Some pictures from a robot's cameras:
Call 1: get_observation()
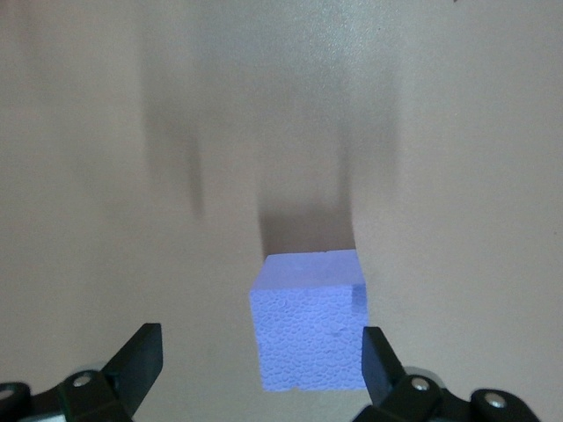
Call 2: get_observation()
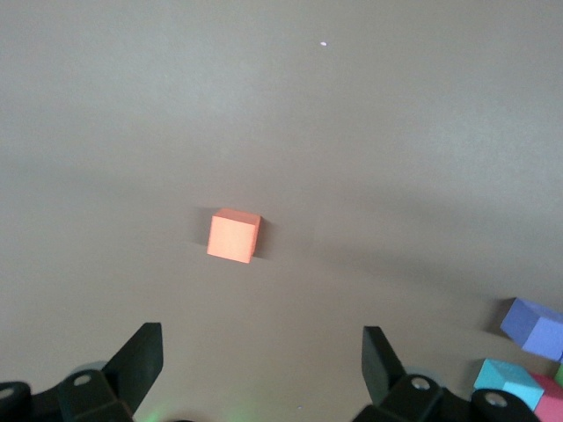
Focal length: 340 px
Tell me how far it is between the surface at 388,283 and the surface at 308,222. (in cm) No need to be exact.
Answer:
17
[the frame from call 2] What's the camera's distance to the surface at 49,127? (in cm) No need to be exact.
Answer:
53
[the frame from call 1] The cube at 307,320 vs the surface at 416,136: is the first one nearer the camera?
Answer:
yes
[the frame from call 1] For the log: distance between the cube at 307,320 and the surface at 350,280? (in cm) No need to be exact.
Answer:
3
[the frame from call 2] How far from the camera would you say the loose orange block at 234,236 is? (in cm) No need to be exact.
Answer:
49
